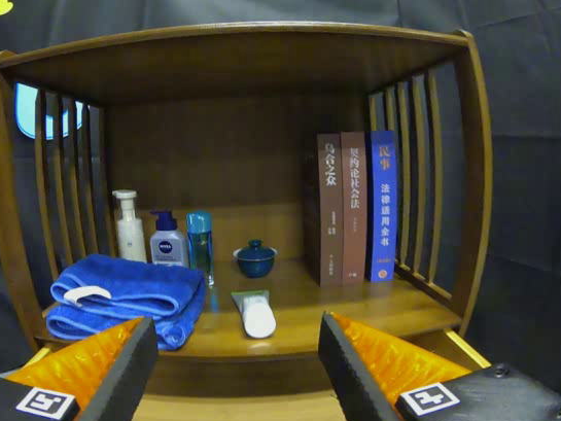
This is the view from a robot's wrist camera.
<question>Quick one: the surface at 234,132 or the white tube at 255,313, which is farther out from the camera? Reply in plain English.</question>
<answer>The surface at 234,132, by depth.</answer>
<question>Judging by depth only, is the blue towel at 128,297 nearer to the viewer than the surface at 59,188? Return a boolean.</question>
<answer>true</answer>
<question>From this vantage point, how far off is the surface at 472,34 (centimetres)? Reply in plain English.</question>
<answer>The depth is 73.8 cm.</answer>
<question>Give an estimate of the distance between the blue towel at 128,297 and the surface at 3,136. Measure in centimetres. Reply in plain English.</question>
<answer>About 25.4 cm.</answer>
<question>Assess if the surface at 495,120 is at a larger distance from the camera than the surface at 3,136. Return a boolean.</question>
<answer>true</answer>
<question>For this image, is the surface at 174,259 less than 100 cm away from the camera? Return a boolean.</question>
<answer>true</answer>
